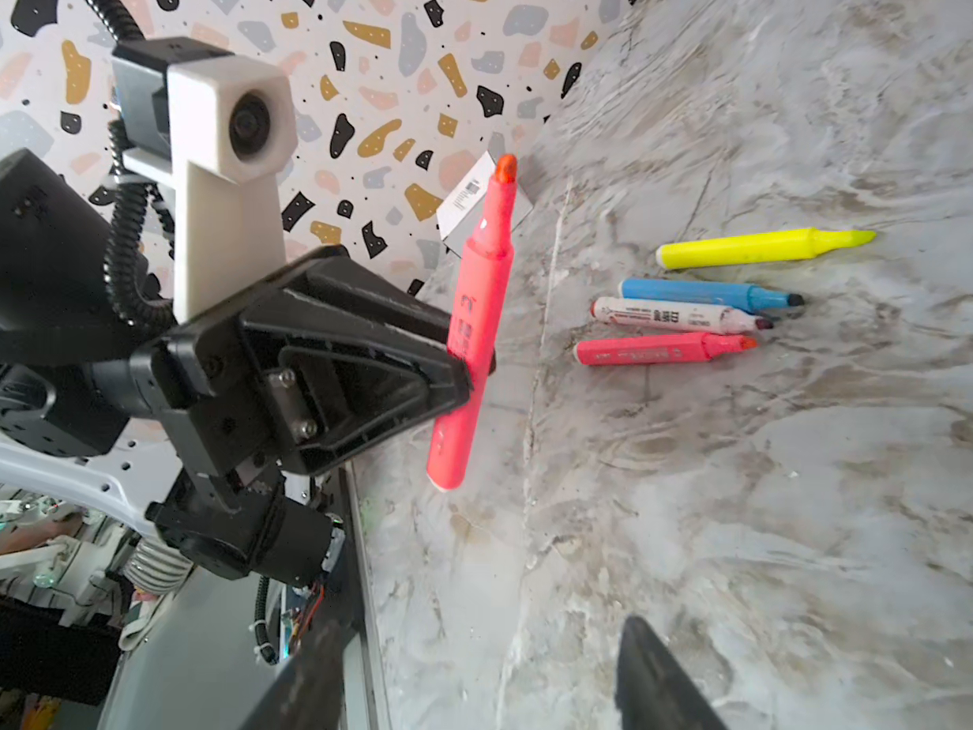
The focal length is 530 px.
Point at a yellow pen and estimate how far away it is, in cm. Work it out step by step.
Position in the image: (799, 243)
Opposite edges: (656, 258), (874, 237)
Size in the image = sqrt((874 - 656)^2 + (258 - 237)^2) = 219 px
Real size ≈ 11.7 cm
Depth = focal length * real size / size in the image = 530 * 11.7 / 219 = 28.3 cm
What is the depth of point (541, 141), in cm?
64.0
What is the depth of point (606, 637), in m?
0.26
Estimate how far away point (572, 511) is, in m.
0.31
